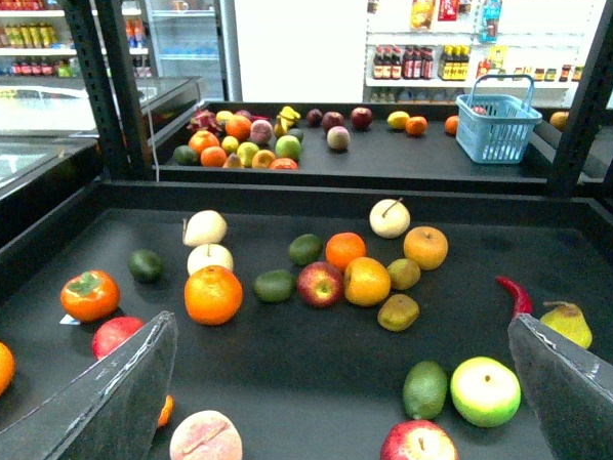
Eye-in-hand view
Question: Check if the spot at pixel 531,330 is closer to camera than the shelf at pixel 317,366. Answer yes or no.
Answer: Yes

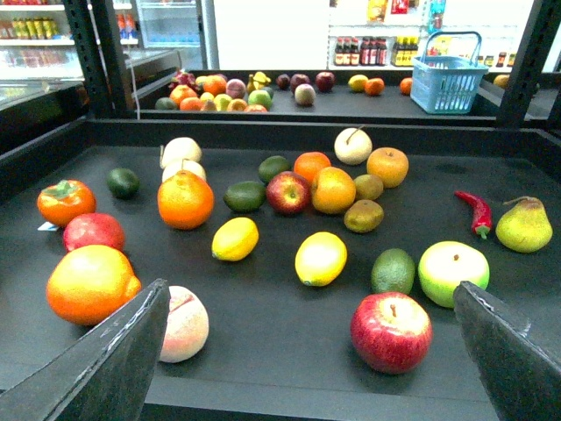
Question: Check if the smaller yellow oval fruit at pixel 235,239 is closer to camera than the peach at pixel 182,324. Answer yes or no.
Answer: No

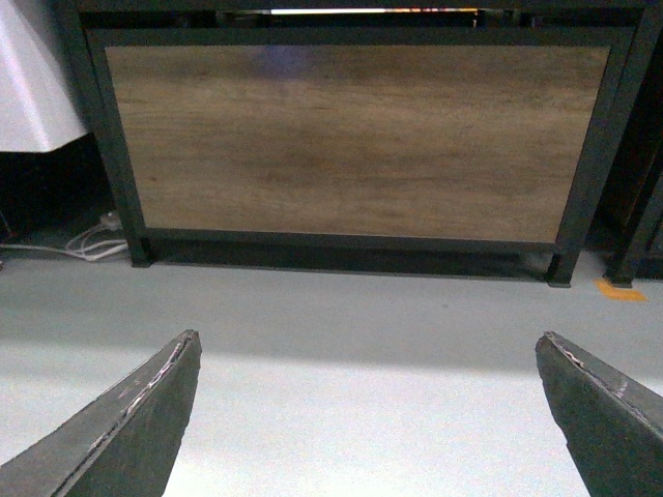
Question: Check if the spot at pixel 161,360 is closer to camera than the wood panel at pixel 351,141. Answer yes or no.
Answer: Yes

